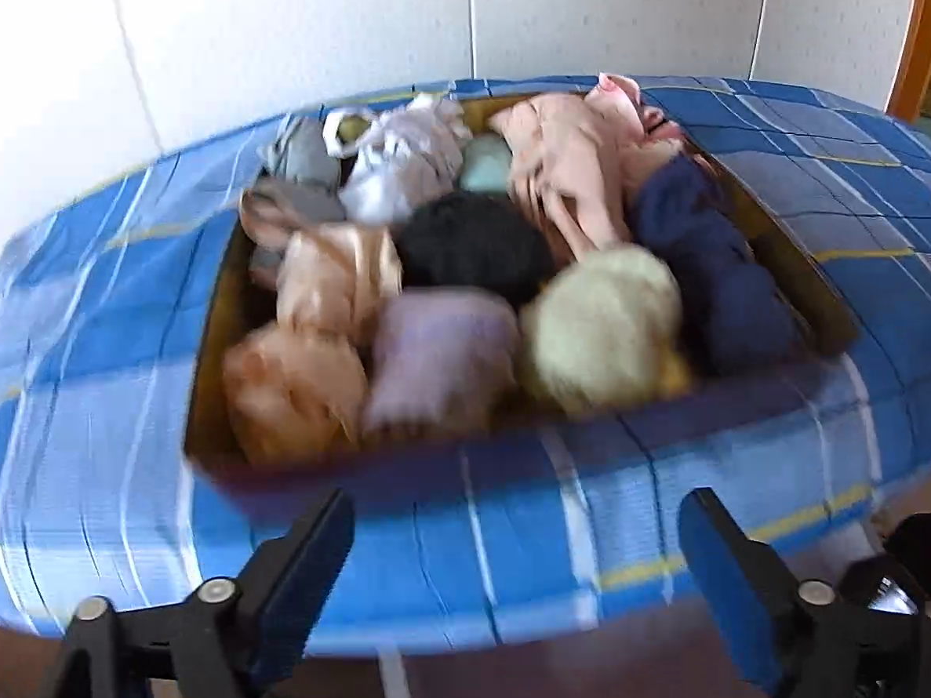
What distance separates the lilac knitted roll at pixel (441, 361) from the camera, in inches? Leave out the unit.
7.3
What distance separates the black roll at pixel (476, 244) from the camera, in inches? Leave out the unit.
9.1
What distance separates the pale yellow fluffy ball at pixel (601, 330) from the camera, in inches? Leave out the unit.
7.3
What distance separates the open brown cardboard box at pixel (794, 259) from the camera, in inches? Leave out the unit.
8.4
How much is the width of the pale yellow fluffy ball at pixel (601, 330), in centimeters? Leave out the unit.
6.8
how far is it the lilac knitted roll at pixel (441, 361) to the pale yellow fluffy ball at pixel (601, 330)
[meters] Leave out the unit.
0.063
